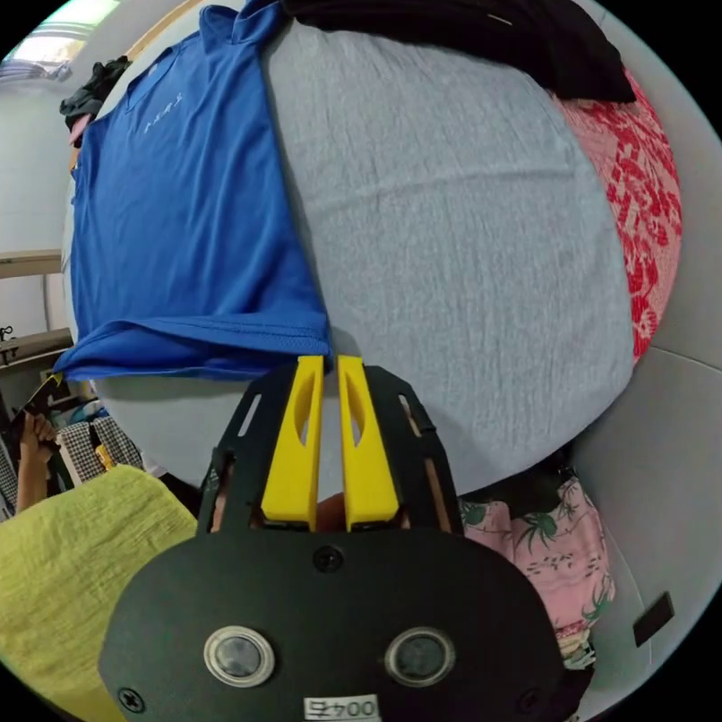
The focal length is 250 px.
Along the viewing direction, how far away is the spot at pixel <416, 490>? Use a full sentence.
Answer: The spot at pixel <416, 490> has a depth from the camera of 6.4 cm.
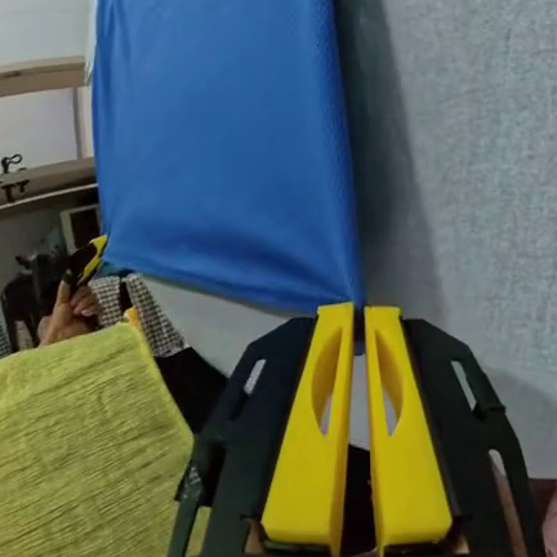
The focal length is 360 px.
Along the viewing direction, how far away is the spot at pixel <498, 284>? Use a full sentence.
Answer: The spot at pixel <498, 284> has a depth from the camera of 14.4 cm.
